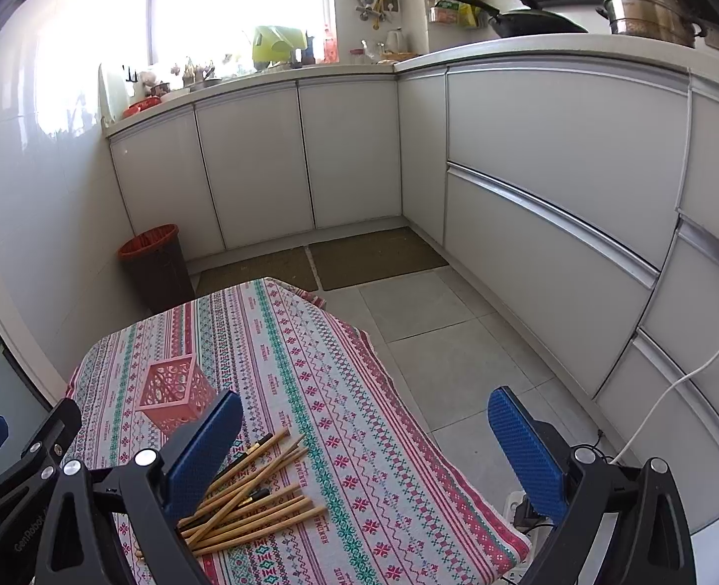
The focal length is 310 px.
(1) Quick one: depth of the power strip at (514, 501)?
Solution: 40.9 centimetres
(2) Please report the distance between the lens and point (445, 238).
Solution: 104.4 centimetres
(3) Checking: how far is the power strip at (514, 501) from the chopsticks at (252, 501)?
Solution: 45.2 centimetres
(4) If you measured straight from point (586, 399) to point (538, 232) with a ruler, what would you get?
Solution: 40.5 centimetres
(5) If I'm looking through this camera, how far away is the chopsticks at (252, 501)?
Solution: 26.3 centimetres
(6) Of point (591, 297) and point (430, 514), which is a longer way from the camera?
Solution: point (591, 297)
